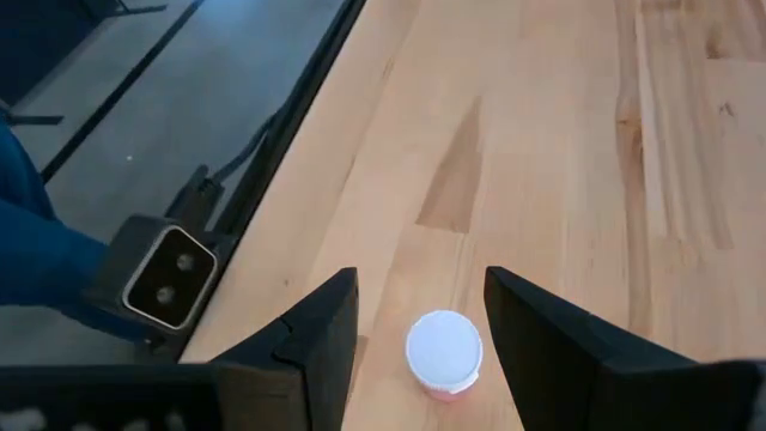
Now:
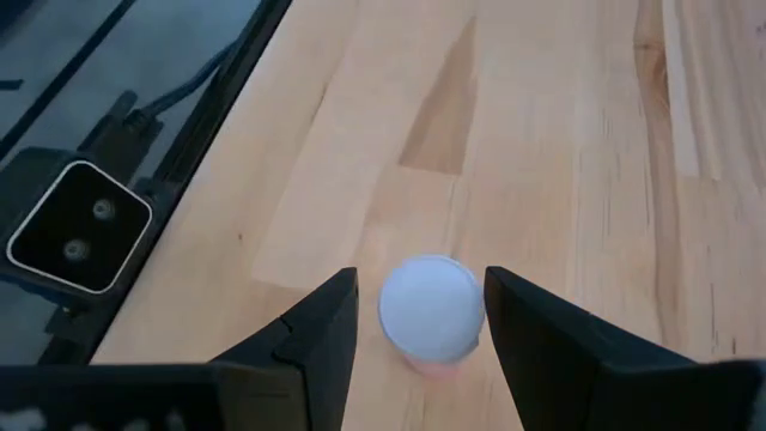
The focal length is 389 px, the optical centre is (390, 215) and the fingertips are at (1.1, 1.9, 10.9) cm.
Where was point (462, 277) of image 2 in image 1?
[469, 330]
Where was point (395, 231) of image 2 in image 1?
[414, 282]
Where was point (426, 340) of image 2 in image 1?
[440, 372]
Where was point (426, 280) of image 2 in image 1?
[441, 330]
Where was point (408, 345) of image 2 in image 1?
[426, 376]
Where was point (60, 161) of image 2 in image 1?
[157, 226]
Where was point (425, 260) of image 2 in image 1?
[441, 315]
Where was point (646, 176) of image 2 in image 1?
[623, 236]
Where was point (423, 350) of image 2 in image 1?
[437, 380]
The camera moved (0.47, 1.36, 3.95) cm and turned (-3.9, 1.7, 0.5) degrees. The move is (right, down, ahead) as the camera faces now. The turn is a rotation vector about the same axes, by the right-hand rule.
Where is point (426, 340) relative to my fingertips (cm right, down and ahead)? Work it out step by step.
Same point in image 1: (440, 372)
Lens distortion: small
With the camera's turn undone = (440, 372) rotated by (3.9, -1.7, -0.5) degrees = (428, 341)
Parallax in x = 428 - 426 = 2 px, too small to triangulate
Depth by eye ≈ 9.4 cm
Right of the camera = (x - centre x) · depth / focal length = (426 - 390) · 9.4 / 389 = 0.9 cm
Down from the camera = (y - centre y) · depth / focal length = (340 - 215) · 9.4 / 389 = 3.0 cm
Offset = (right, down, depth) - fingertips = (0.9, 3.0, 9.4) - (1.1, 1.9, 10.9) = (-0.2, 1.1, -1.5) cm
If I closed now, would that point be between the fingertips? yes
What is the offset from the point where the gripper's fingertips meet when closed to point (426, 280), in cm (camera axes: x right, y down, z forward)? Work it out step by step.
Same point in image 1: (441, 330)
Lens distortion: small
With the camera's turn undone = (441, 330) rotated by (3.9, -1.7, -0.5) degrees = (429, 301)
Parallax in y = 301 - 280 = 21 px
Pixels from centre = 301 - 215 = 86 px
Depth = (focal length · move down - pixels from centre · move ahead) / parallax = (389 · 1.36 - 86 · 3.95) / 21 = (529.04 - 339.7) / 21 = 189.34 / 21 = 9.0 cm
Right of the camera = (x - centre x) · depth / focal length = (426 - 390) · 9.0 / 389 = 0.8 cm
Down from the camera = (y - centre y) · depth / focal length = (280 - 215) · 9.0 / 389 = 1.5 cm
Offset = (right, down, depth) - fingertips = (0.8, 1.5, 9.0) - (1.1, 1.9, 10.9) = (-0.3, -0.4, -1.9) cm
If I closed now, would that point be between the fingertips? yes
